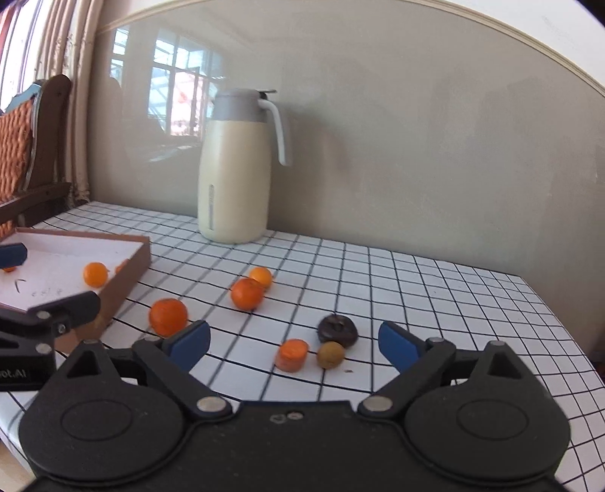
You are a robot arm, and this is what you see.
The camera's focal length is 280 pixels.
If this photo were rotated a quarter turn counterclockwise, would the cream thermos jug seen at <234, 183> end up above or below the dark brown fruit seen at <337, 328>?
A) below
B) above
A
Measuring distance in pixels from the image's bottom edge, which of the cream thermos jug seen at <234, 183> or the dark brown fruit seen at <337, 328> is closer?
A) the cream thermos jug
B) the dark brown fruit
B
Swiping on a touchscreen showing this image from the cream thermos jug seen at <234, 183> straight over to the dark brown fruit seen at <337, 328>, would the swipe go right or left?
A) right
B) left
A
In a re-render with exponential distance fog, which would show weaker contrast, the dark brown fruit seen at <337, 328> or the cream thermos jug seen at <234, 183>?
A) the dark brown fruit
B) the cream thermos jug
B
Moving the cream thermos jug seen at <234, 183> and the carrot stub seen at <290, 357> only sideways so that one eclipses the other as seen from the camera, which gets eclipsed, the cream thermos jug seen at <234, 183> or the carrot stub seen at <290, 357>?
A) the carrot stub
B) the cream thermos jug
B
